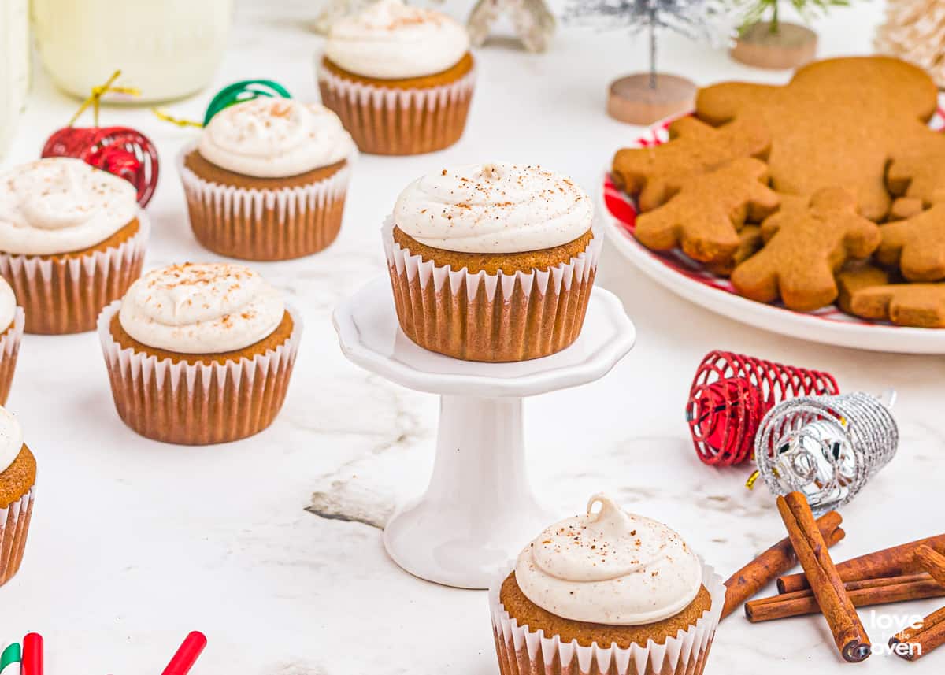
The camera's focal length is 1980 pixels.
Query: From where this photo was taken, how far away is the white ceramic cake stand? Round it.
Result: Roughly 66 cm.
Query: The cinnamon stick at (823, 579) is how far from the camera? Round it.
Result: It's 65 cm away.
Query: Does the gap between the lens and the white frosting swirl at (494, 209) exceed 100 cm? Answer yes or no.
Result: No.
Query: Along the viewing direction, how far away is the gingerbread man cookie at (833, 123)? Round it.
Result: Close to 92 cm.
